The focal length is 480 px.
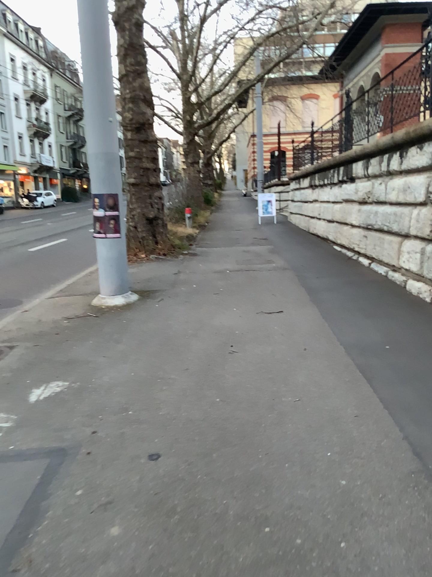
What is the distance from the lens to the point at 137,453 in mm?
2836

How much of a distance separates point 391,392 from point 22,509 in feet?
8.07

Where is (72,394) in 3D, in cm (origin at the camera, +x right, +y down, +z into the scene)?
(-111, 87, 369)

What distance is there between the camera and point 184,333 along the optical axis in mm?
4902

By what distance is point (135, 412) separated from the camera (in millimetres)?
3338

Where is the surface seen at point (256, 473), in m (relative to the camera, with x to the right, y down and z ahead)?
(0.22, 1.03, 2.56)

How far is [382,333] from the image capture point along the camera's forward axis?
179 inches

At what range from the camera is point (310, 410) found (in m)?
3.22

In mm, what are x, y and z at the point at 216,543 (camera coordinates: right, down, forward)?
(4, 1149, 2096)

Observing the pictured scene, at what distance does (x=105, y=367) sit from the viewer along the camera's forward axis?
418cm

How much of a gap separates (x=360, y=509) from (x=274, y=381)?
153 cm

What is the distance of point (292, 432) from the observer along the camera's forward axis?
2.96 meters

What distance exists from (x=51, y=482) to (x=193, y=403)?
113cm

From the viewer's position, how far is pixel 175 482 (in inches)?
99.7

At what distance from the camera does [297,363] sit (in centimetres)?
403

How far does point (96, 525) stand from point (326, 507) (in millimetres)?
1093

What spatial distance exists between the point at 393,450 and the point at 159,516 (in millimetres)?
1349
